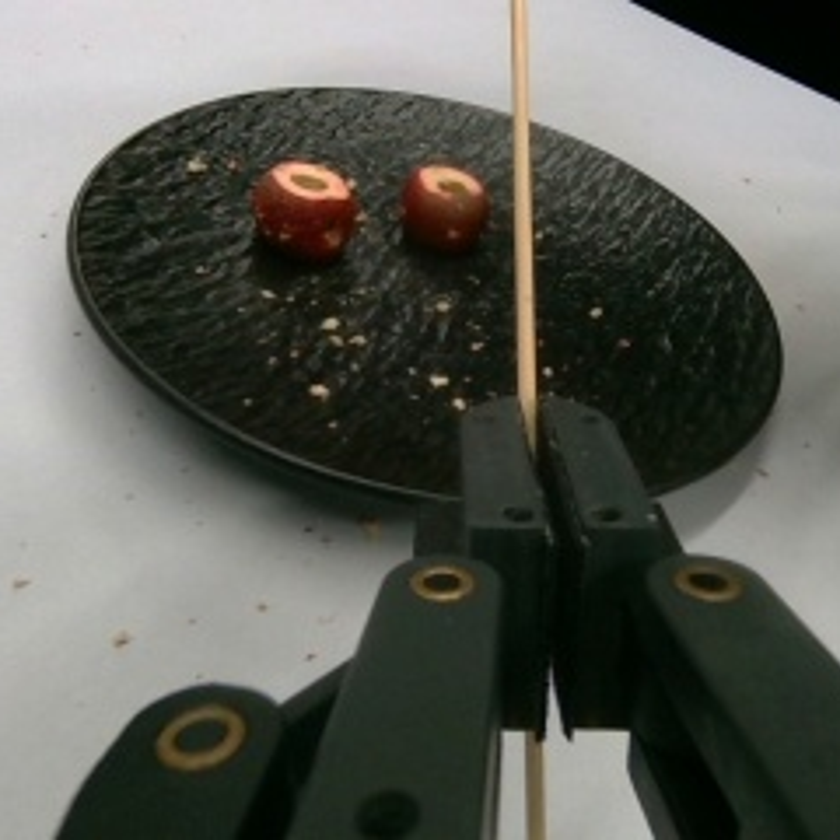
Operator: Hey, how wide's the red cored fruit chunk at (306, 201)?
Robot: I'd put it at 3.0 centimetres.
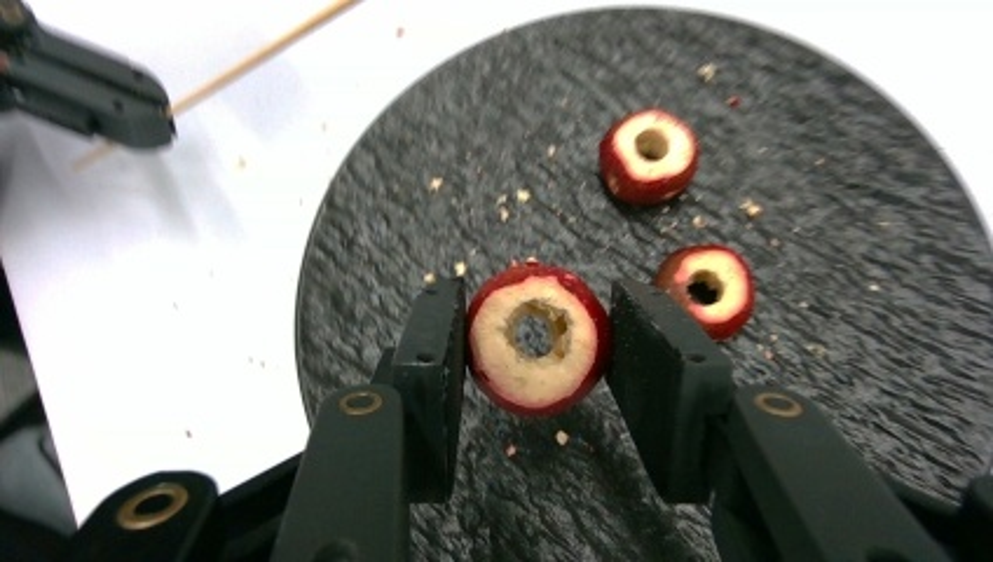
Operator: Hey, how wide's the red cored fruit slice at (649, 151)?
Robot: I'd put it at 3.0 centimetres.
